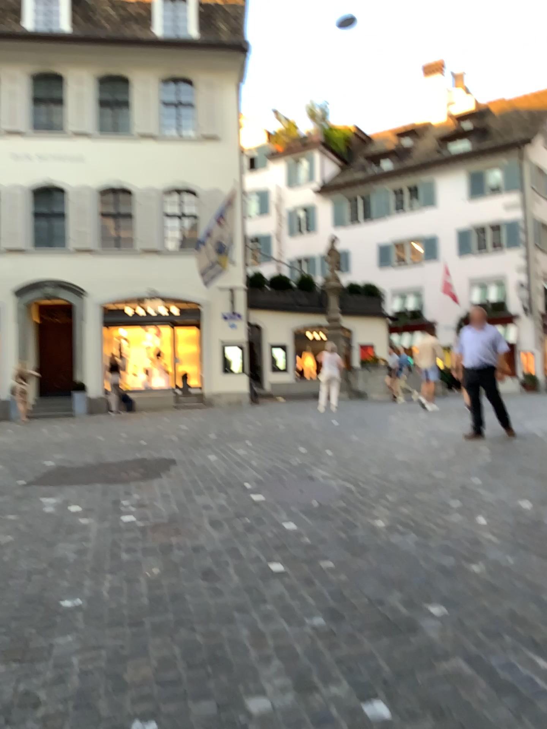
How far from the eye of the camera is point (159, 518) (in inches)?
188

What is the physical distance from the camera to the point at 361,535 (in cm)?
430

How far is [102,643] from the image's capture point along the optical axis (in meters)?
2.74

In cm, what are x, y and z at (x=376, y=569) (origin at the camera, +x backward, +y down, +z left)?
(-366, 130, -64)

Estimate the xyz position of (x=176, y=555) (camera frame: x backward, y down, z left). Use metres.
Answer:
(-3.93, 1.31, 0.63)

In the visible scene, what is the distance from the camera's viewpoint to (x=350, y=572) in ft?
11.9

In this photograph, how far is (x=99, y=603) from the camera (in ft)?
10.4

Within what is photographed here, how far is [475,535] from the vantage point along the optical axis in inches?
167

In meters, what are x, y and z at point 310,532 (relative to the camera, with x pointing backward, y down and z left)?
(-4.38, 1.29, -0.28)

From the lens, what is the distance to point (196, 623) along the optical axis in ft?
9.64

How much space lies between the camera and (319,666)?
2562mm

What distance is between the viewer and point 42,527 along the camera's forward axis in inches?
182

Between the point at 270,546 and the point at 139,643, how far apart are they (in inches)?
57.7

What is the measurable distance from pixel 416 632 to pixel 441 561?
100cm
